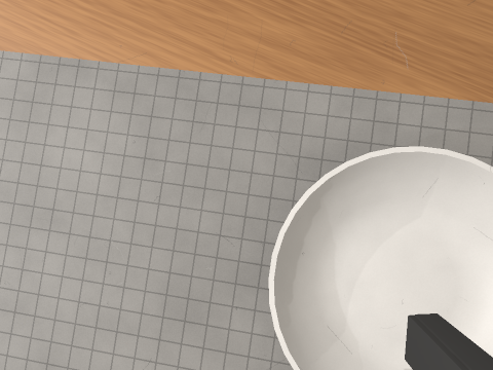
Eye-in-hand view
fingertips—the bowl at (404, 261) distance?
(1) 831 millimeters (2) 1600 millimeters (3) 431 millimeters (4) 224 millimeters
4

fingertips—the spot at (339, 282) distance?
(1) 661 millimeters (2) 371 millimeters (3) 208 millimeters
3

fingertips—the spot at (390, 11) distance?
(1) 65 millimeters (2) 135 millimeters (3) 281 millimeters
3

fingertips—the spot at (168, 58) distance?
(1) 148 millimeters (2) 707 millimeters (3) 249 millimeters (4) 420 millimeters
3

